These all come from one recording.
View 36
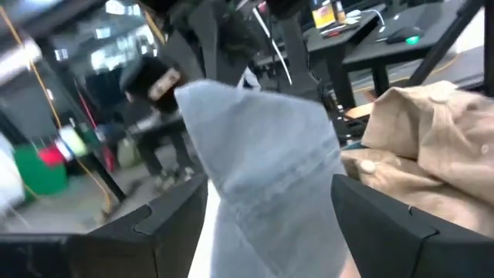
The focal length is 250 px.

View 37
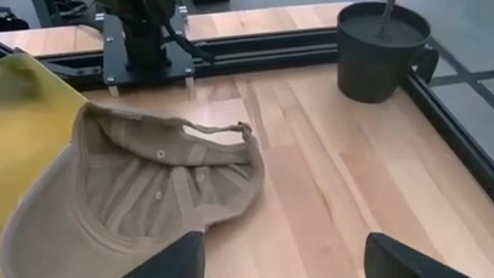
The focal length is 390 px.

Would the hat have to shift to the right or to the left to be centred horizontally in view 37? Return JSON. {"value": "right"}
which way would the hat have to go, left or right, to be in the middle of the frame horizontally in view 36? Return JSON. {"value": "left"}
